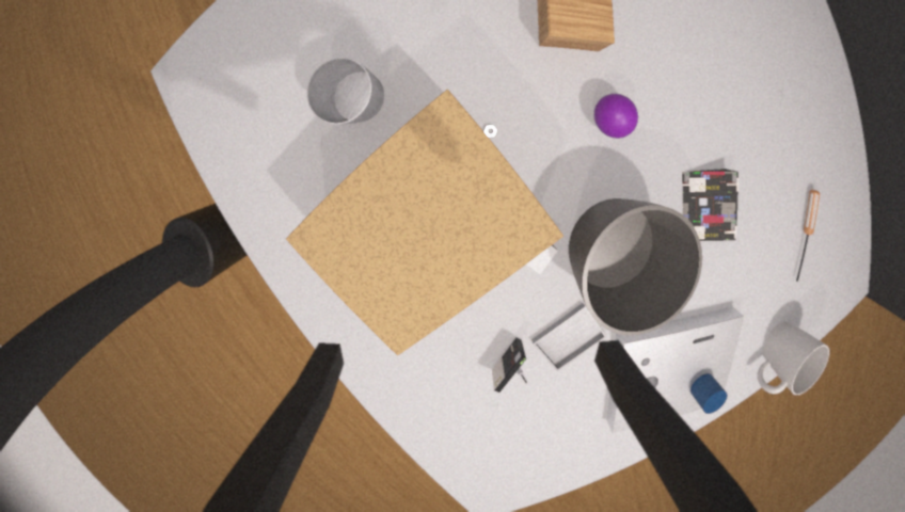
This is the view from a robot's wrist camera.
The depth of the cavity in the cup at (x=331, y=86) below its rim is 0.06 meters.
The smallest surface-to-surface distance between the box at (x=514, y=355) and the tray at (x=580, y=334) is 0.01 meters.
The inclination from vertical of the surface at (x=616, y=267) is 90 degrees.
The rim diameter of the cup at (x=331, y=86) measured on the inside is 0.05 meters.
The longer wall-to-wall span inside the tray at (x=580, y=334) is 0.07 meters.
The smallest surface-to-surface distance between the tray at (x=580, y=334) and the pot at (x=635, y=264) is 0.02 meters.
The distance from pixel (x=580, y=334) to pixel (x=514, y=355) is 0.08 meters.
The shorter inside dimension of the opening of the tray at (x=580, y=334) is 0.05 meters.
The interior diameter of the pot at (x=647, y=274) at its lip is 0.11 meters.
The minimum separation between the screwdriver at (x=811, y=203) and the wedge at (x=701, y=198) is 0.16 meters.
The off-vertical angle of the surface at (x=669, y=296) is 6 degrees.
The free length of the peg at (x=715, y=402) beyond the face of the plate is 0.04 meters.
